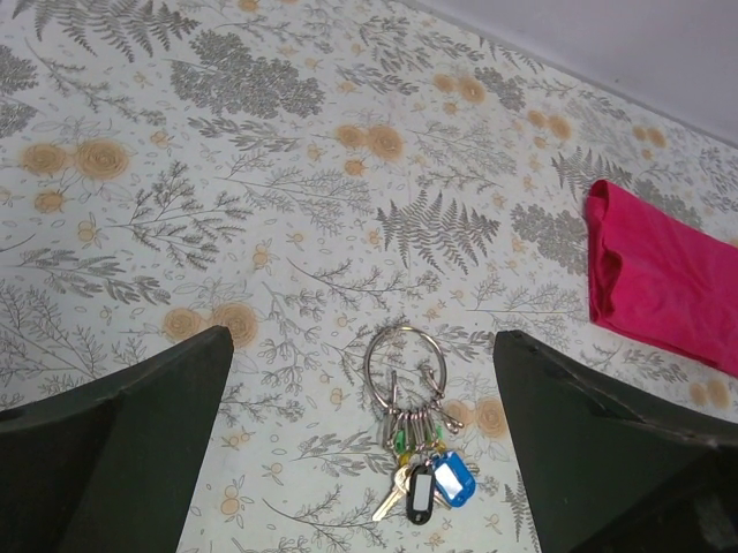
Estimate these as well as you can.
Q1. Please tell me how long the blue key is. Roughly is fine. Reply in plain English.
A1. Measured along its longest side, the blue key is about 2 in.

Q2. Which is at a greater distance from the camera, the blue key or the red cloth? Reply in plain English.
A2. Measured from the camera, the farther of the blue key and the red cloth is the red cloth.

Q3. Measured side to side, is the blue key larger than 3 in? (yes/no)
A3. No

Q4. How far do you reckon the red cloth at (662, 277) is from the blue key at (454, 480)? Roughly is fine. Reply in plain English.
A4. Taking depth into account, the red cloth at (662, 277) and the blue key at (454, 480) are 15 in apart.

